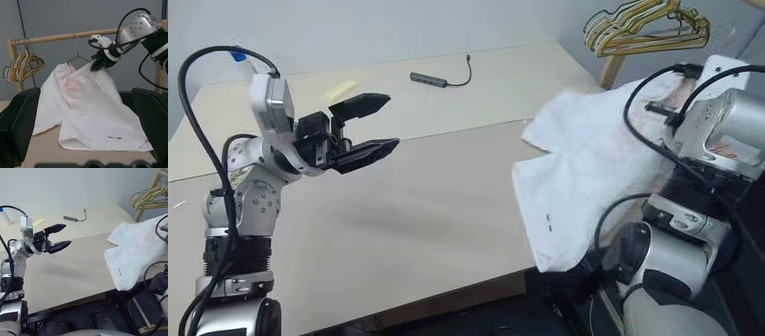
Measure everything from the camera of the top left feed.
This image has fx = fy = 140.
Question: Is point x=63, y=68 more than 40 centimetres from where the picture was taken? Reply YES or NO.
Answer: YES

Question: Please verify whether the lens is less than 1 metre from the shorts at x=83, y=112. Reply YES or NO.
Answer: YES

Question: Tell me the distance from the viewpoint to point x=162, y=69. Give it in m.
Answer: 0.375 metres

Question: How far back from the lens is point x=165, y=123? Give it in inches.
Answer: 2.8 inches

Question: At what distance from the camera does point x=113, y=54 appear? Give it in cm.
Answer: 45.0 centimetres

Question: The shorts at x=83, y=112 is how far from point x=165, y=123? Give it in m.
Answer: 0.445 metres

